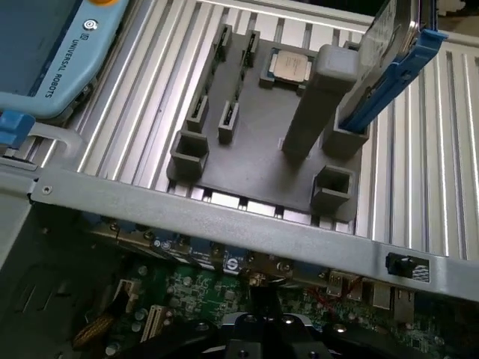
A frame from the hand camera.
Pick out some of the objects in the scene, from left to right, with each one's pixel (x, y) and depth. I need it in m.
green circuit board: [189, 292]; 0.263 m
computer processor chip: [285, 65]; 0.364 m
metal computer chassis: [415, 226]; 0.320 m

